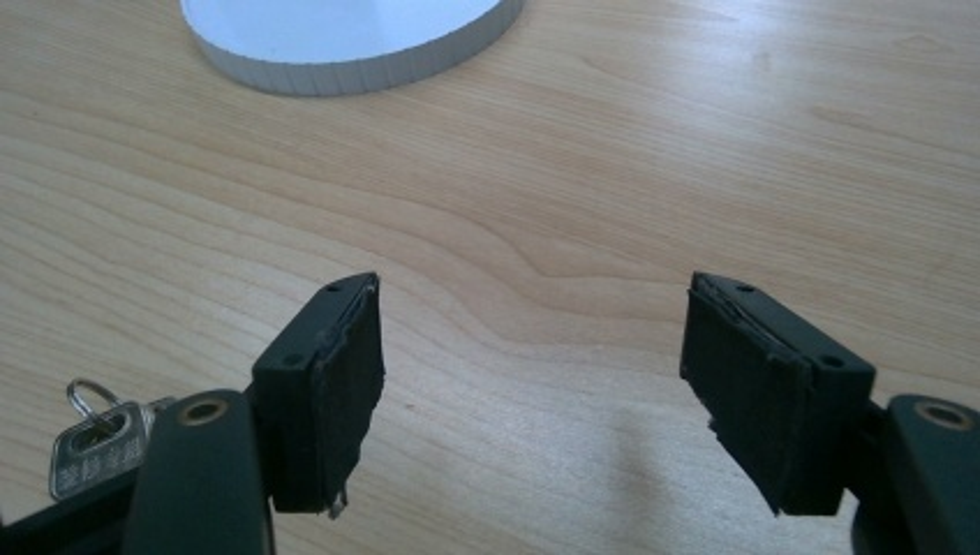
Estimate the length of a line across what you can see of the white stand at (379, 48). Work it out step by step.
True size ≈ 12.4 cm
Endpoints: (202, 48), (484, 48)
Apparent size = 484 - 202 = 282 px
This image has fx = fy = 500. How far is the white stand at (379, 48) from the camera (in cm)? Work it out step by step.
Distance = focal length * true size / apparent size = 500 * 12.4 / 282 = 22.0 cm
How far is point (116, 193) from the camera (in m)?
0.188
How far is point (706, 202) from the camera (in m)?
0.168
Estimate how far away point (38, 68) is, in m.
0.236
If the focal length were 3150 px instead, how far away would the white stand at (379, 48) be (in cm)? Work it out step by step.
Distance = focal length * true size / apparent size = 3150 * 12.4 / 282 = 138.5 cm
